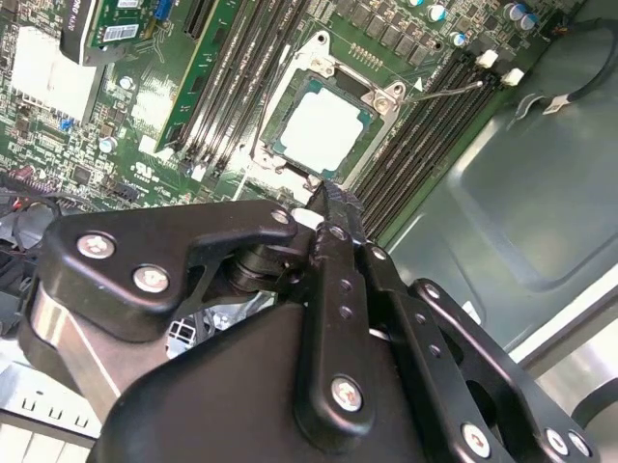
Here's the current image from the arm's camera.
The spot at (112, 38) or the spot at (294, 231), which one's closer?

spot at (294, 231)

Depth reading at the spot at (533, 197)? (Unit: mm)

190

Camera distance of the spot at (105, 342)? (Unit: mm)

65

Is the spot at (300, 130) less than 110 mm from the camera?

no

